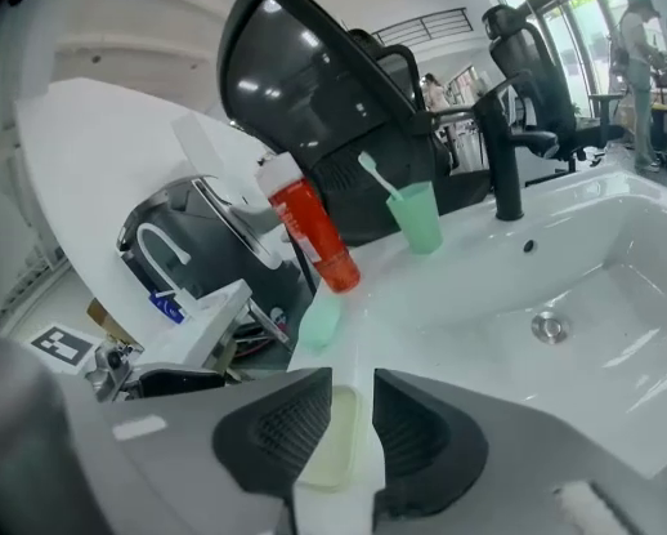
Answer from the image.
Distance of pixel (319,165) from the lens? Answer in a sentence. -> It's roughly 50.3 cm from the lens.
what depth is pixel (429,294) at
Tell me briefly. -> Roughly 23.0 cm from the viewpoint.
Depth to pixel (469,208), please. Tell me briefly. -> Maybe 29.2 cm.
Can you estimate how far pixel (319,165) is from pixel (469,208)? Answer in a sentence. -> They're about 39.2 cm apart.
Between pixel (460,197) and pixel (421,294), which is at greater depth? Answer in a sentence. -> It's pixel (460,197).
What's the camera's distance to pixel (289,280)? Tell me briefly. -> Approximately 138.0 cm.
